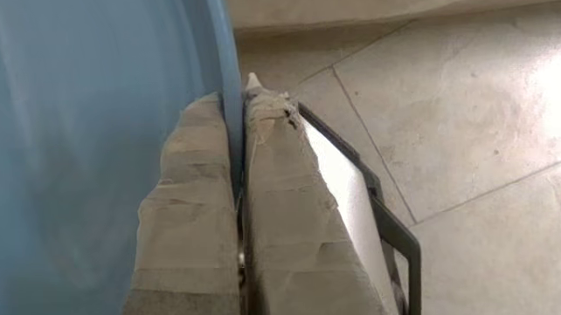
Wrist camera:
Depth check: which is nearer the camera, the spot at column 436, row 267 or the spot at column 97, row 23?
the spot at column 97, row 23

which one closer to camera, the spot at column 197, row 124 or the tiled floor @ column 544, row 170?
the spot at column 197, row 124

Relative to the spot at column 34, row 86, how far back does the spot at column 536, row 229 sit in inches?
~34.1 inches

Tell me the distance from the viewpoint to the spot at column 467, row 286. (Unit: inches)
~41.5 inches

In this picture, how far from the camera is the spot at column 407, row 119 in inches?
~42.1 inches

